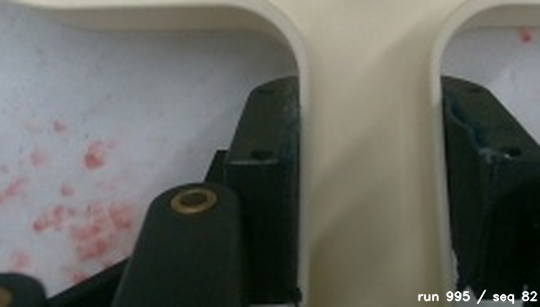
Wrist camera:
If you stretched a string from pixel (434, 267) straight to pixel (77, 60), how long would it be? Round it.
4 inches
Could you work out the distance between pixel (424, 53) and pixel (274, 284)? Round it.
2 inches
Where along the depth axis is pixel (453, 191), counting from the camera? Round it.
3 inches
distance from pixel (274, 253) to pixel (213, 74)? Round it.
2 inches
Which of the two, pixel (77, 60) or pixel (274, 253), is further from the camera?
pixel (77, 60)
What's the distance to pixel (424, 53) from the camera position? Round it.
4 inches
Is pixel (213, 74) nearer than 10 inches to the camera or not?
yes
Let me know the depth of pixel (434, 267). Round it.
4 inches
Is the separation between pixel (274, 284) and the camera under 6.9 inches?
yes
